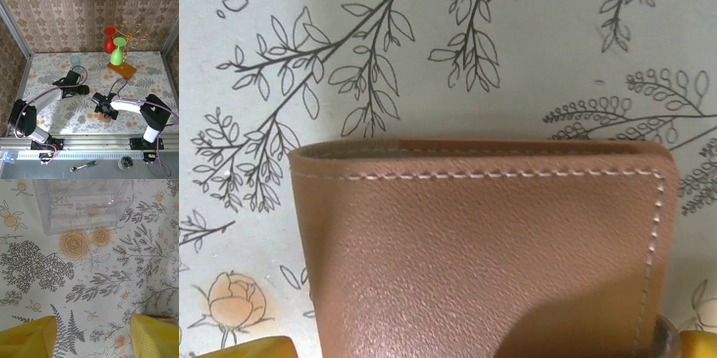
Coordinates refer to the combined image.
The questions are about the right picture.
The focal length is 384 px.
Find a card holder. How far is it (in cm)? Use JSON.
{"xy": [479, 286], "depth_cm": 7.2}
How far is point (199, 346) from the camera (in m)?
0.111
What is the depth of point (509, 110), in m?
0.083
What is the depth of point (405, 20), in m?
0.078
